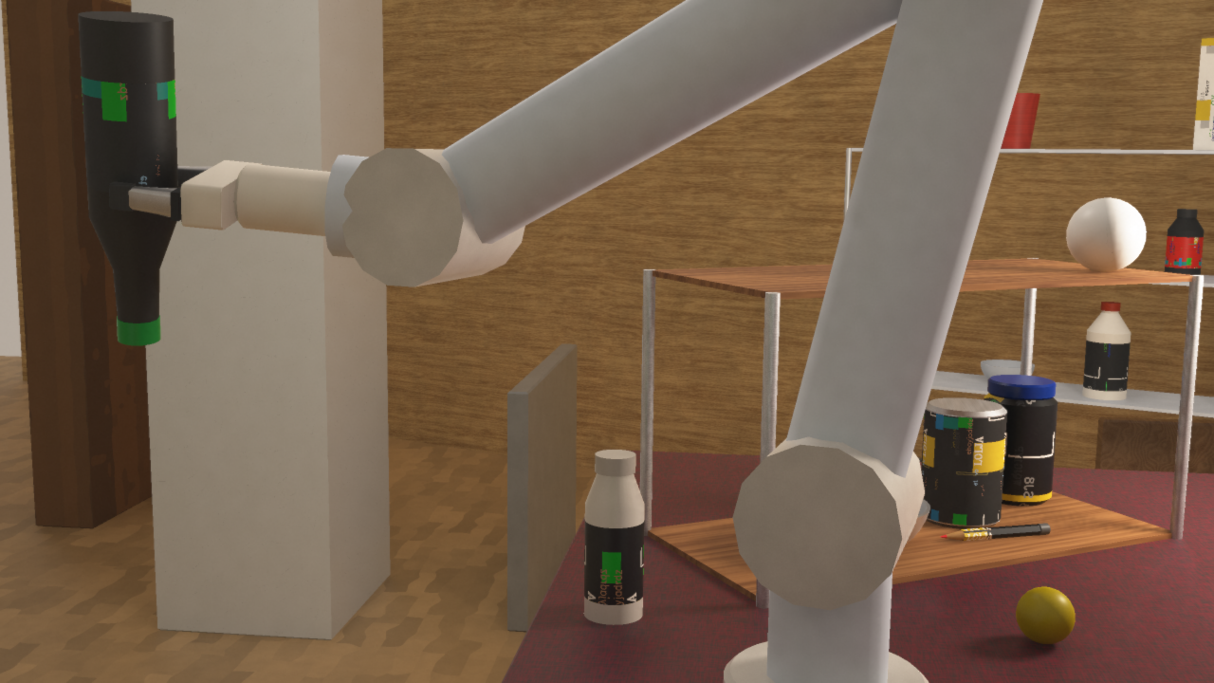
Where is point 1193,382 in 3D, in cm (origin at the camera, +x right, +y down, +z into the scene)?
(52.5, 3.7, 111.4)

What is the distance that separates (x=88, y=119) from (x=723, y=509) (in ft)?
2.205

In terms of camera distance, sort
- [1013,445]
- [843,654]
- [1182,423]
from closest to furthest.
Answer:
[843,654], [1182,423], [1013,445]

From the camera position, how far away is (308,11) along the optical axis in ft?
7.878

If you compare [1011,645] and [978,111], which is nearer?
[978,111]

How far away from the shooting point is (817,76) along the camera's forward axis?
3510 mm

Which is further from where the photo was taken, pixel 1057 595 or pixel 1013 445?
pixel 1013 445

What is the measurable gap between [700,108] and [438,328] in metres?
3.614

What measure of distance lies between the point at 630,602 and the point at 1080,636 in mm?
326

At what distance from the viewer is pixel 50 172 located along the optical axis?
3203 mm

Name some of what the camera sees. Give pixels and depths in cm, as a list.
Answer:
- jar (1026, 436): 120.4 cm
- pencil (1000, 532): 110.9 cm

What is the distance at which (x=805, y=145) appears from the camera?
355.1cm

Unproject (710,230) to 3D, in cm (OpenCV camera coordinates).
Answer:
(31.1, -33.1, 373.2)

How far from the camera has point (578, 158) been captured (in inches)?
30.49

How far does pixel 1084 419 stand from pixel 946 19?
2859mm

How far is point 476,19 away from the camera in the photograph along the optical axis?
4.061 metres

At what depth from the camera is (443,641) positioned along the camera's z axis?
101.90 inches

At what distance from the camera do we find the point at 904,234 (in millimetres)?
657
